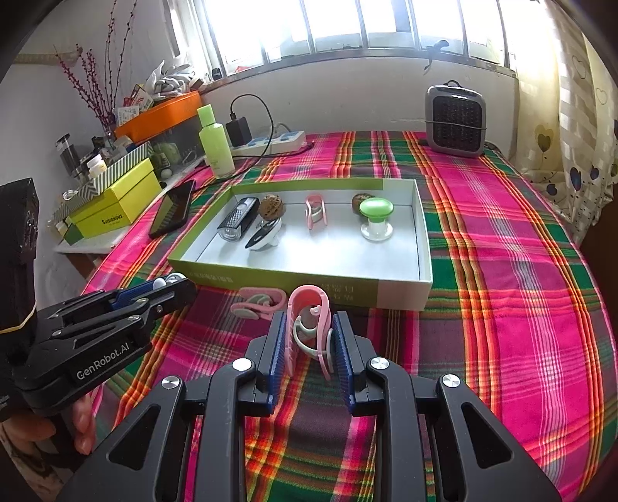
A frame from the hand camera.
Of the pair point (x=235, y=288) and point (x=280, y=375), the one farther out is point (x=235, y=288).
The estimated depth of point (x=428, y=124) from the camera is 34.0 centimeters.
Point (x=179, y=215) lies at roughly 34.3 centimeters from the camera.
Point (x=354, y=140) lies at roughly 46.0 centimeters from the camera.
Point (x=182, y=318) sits 20.4 centimeters from the camera.
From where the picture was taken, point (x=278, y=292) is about 18.4 centimeters away.
